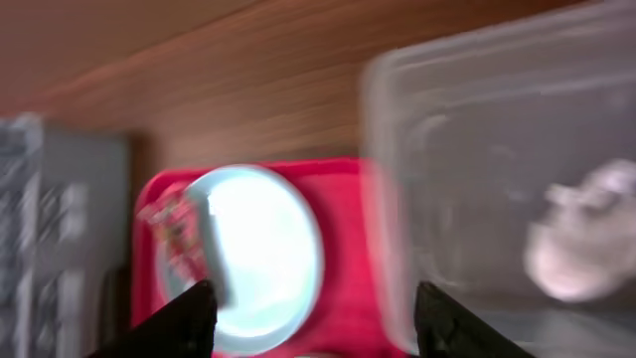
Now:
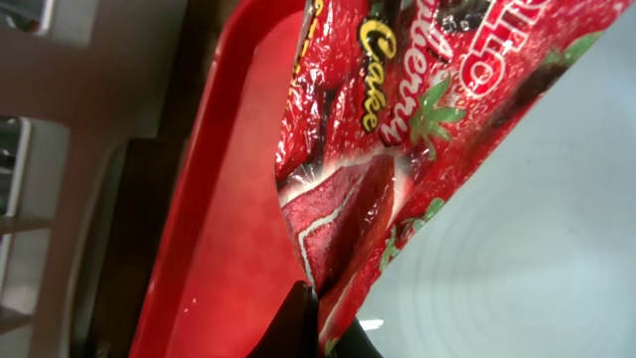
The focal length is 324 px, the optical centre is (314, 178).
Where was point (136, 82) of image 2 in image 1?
[108, 238]
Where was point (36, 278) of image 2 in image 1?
[75, 343]
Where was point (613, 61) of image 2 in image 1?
[266, 173]
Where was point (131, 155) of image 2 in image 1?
[116, 274]
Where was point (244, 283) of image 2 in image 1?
hidden
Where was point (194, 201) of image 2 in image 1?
[144, 286]
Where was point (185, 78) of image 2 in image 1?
[132, 228]
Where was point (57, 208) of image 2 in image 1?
[80, 306]
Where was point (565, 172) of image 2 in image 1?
[276, 219]
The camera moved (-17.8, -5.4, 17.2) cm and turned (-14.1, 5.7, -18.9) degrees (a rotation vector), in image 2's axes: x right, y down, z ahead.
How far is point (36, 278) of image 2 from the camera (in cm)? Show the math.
Same point in image 1: (75, 343)
Lens distortion: small
With the camera's turn undone = (75, 343) rotated by (14.1, -5.7, 18.9) degrees = (9, 173)
Shift in y = 173 - 278 = -105 px
Pixels from centre = 173 - 178 = -5 px
Depth = (focal length × move down - pixels from centre × move ahead) / shift = (324 × (-5.4) - (-5) × 17.2) / (-105) = (-1749.6 - (-86)) / (-105) = -1663.6 / (-105) = 15.8 cm
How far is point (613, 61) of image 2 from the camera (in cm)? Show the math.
Same point in image 1: (266, 173)
Lens distortion: small
With the camera's turn undone = (266, 173) rotated by (14.1, -5.7, 18.9) degrees = (248, 70)
Shift in x = 248 - 613 = -365 px
Pixels from centre = 248 - 314 = -66 px
Depth = (focal length × move right - pixels from centre × move ahead) / shift = (324 × (-17.8) - (-66) × 17.2) / (-365) = (-5767.2 - (-1135.2)) / (-365) = -4632 / (-365) = 12.7 cm
